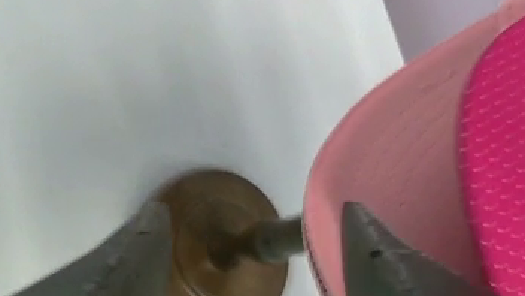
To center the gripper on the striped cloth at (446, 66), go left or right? Not in frame.
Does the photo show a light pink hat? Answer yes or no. Yes.
